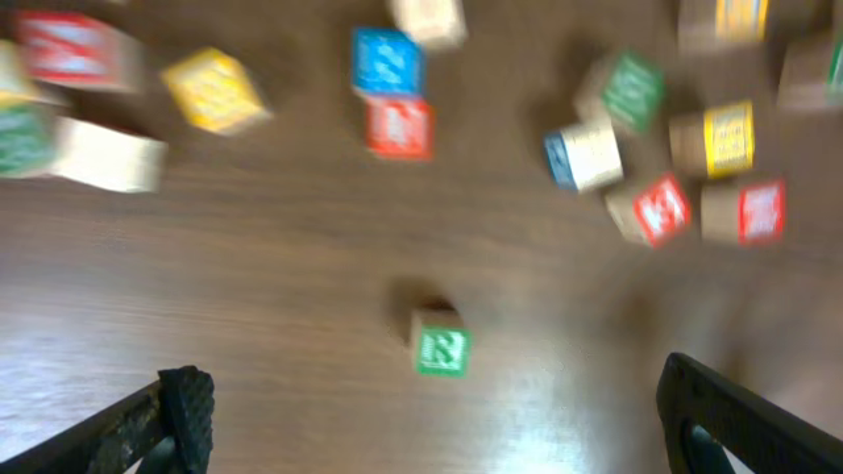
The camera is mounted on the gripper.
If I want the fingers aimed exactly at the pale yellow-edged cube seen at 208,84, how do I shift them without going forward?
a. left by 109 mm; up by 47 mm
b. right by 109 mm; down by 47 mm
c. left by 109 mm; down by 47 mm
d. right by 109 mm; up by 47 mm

a

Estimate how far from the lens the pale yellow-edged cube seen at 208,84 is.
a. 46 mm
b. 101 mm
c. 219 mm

c

